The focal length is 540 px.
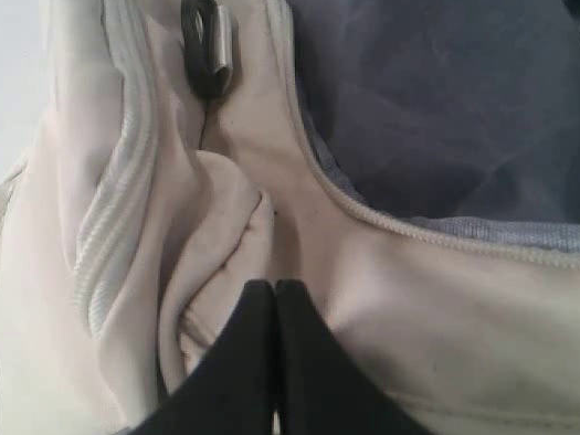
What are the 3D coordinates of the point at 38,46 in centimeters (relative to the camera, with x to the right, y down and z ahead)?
(-22.8, -15.5, 47.7)

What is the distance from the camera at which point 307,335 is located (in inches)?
3.65

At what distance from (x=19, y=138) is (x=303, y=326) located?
35.3 cm

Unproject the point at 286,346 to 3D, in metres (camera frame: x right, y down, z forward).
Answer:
(-0.001, 0.021, 0.090)

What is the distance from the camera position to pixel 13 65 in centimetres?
45.1

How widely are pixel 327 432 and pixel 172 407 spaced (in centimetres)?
2.0

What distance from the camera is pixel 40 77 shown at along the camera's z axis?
0.438m

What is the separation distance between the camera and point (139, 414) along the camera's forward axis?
0.412 ft

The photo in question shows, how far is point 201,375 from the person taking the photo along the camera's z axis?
0.265ft

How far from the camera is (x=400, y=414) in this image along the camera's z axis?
2.86 inches

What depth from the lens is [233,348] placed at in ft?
0.290

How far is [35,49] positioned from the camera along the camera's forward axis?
0.474 metres

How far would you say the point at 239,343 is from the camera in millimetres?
90

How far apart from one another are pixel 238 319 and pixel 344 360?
2.2 centimetres

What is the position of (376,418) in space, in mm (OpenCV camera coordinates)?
(11, 25, 71)

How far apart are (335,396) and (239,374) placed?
14mm
